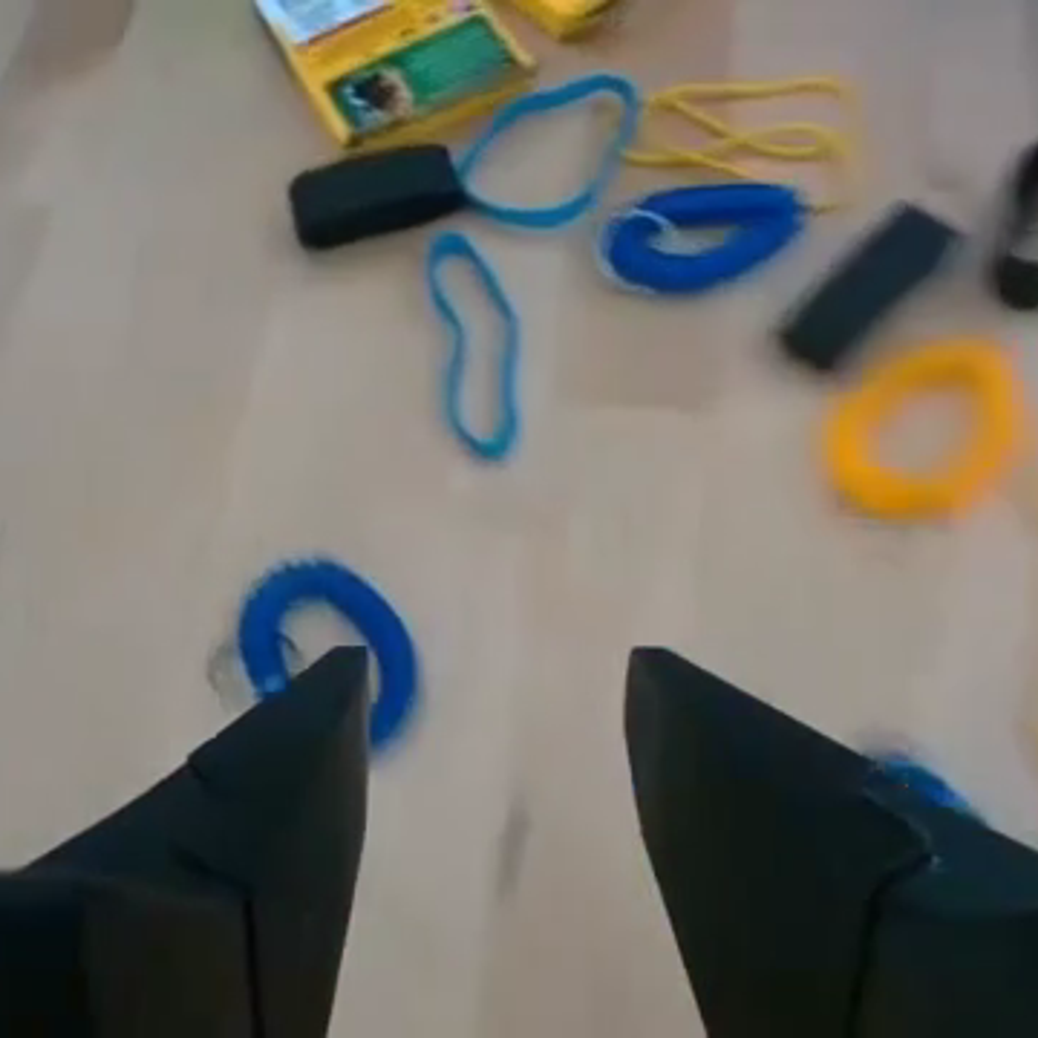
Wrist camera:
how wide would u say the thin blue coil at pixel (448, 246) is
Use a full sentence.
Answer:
A grasp on the thin blue coil at pixel (448, 246) requires a jaw opening of about 2.2 cm.
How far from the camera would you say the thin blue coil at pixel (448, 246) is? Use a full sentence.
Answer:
Measured from the camera, the thin blue coil at pixel (448, 246) is 30.4 cm away.
